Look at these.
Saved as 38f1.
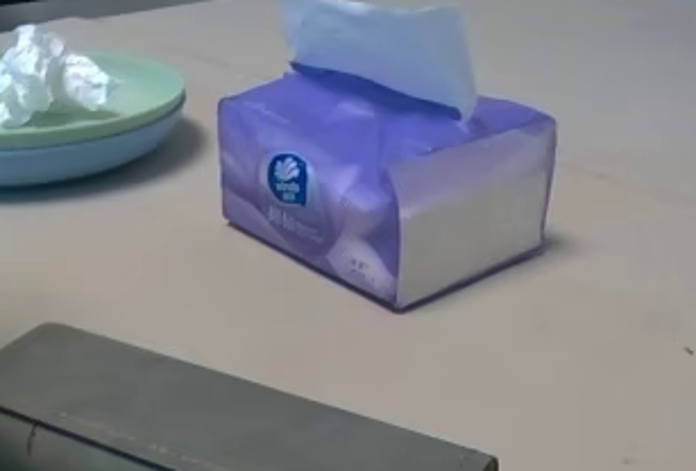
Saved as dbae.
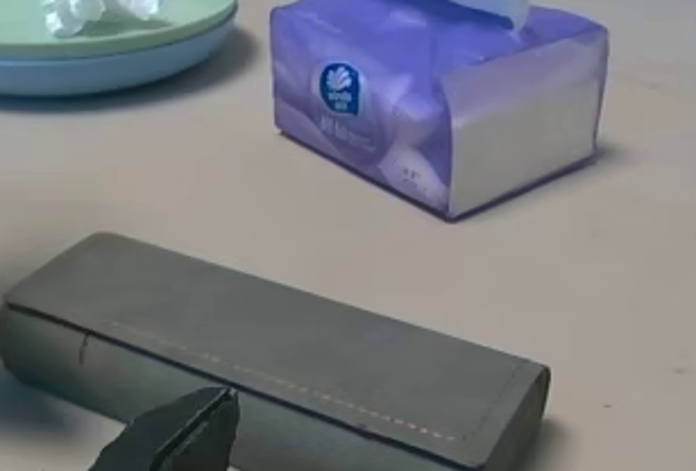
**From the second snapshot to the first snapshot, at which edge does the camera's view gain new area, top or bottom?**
top

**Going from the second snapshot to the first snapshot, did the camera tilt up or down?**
up

